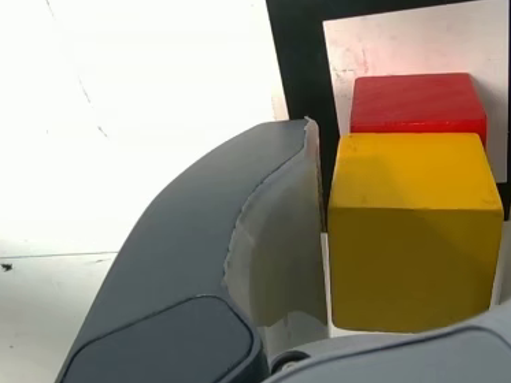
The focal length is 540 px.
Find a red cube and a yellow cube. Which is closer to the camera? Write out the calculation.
Red cube: pixel (422, 101), depth ≈ 16.7 cm
Yellow cube: pixel (414, 211), depth ≈ 12.1 cm
Depths: 12.1 < 16.7
Closer to the camera: yellow cube
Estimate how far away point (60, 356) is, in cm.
29.2
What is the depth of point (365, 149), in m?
0.146
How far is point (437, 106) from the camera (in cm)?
16.4
